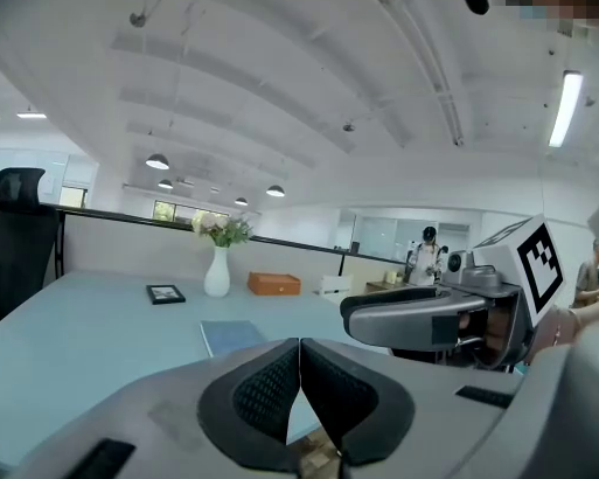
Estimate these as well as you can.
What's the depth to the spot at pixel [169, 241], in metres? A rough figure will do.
Approx. 0.70 metres
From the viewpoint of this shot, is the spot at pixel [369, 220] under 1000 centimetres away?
Yes
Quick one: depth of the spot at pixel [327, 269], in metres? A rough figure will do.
Approx. 1.37 metres
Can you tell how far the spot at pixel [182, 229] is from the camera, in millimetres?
Approx. 737 millimetres
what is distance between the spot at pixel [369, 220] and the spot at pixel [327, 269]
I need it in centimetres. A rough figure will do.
Approx. 405 centimetres
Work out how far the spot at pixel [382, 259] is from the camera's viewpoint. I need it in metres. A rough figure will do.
Approx. 2.04 metres
